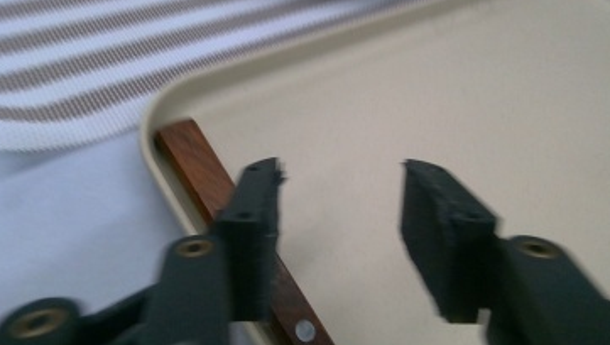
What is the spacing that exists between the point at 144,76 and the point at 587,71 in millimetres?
266

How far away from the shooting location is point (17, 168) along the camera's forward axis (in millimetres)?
131

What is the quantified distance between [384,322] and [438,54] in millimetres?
157

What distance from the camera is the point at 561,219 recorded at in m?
0.169

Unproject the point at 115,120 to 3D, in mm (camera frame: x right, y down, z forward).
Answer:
(-77, -21, 149)

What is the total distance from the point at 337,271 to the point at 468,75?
0.145m

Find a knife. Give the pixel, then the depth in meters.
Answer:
(296, 308), 0.110 meters

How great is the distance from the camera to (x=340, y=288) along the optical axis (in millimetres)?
130

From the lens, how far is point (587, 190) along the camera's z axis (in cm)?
18.2

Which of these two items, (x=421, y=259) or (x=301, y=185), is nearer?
(x=421, y=259)

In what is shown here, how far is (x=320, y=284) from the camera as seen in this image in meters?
0.129

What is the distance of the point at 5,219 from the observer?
0.396 ft

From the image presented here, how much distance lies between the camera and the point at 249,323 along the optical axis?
10.4 cm

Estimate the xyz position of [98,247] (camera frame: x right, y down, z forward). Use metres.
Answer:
(-0.069, 0.025, 0.122)

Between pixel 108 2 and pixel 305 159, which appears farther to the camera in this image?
pixel 108 2

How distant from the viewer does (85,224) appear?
0.125m

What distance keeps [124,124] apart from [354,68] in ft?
0.371

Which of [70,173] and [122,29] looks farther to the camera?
[122,29]
